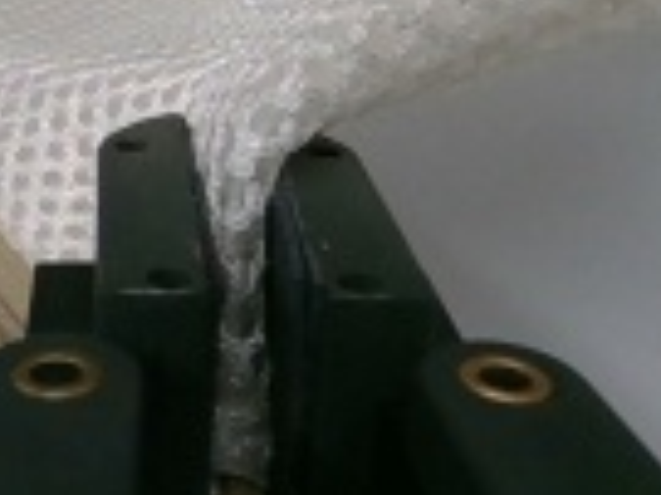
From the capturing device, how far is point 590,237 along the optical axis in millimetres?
192

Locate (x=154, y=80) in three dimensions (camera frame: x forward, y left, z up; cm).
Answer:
(13.0, 2.2, 2.1)

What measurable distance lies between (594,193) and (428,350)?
0.407 ft

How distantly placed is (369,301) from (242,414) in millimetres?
22

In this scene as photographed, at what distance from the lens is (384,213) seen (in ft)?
0.301

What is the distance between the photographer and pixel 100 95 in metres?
0.132

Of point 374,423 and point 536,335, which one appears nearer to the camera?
point 374,423

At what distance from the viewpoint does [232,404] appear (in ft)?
0.311

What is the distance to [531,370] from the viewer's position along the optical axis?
0.076 meters

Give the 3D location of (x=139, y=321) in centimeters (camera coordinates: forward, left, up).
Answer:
(7.8, 1.4, -0.5)

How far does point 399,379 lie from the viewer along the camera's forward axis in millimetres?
80

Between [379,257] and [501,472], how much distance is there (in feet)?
0.076

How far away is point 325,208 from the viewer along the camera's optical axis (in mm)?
91

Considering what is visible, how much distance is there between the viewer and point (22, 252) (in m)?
0.122

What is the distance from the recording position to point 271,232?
0.316 ft

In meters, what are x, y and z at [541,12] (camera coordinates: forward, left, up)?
(0.117, -0.022, 0.025)

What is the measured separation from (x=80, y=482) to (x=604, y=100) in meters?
0.162

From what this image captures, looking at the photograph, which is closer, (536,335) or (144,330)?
(144,330)

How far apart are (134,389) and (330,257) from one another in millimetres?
20
